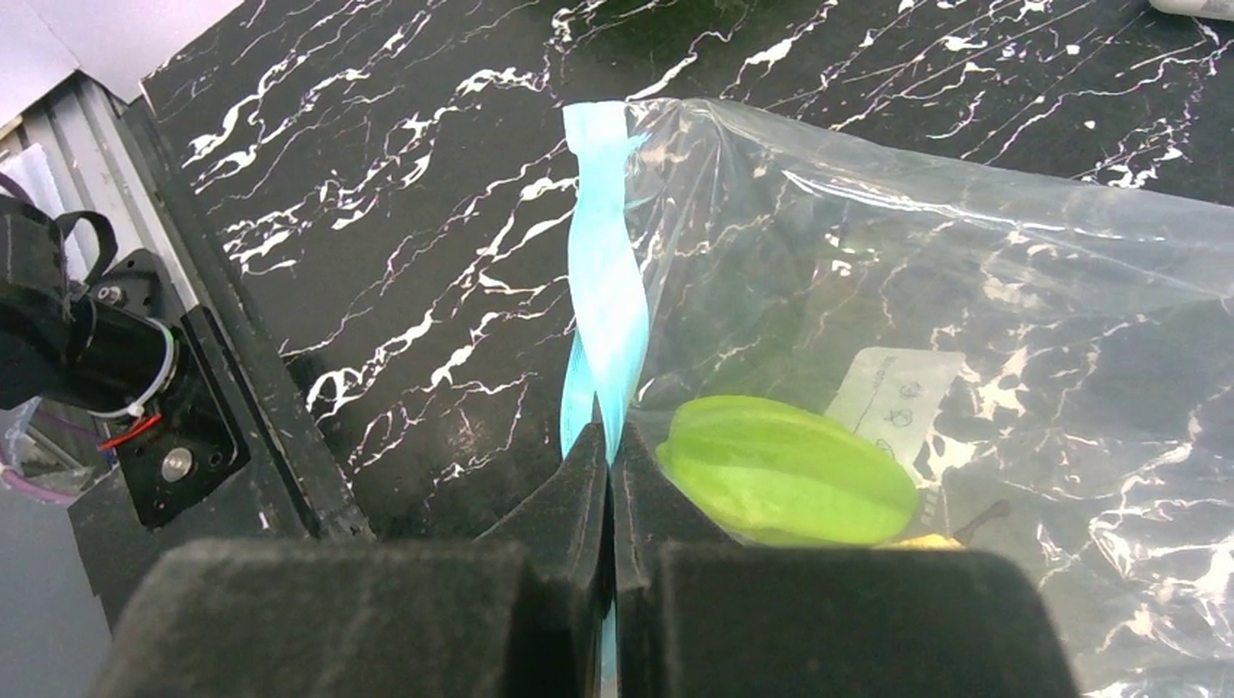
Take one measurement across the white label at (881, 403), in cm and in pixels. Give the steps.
Actual size ~ 4.3 cm
Opposite edges: (837, 391), (932, 417)
Size in the image = sqrt((932 - 837)**2 + (417 - 391)**2) = 98 px
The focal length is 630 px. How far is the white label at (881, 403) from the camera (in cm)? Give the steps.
Distance from the camera = focal length * actual size / size in the image = 630 * 4.3 / 98 = 27.6 cm
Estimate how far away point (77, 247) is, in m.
0.445
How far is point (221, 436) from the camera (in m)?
0.367
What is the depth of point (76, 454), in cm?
39.3
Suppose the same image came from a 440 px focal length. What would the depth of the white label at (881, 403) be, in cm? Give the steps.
Distance from the camera = focal length * actual size / size in the image = 440 * 4.3 / 98 = 19.3 cm
